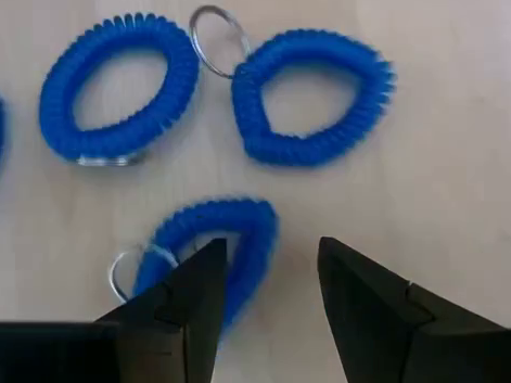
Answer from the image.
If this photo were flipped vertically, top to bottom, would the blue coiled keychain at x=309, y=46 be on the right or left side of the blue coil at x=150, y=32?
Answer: right
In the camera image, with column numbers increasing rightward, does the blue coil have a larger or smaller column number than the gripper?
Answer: smaller
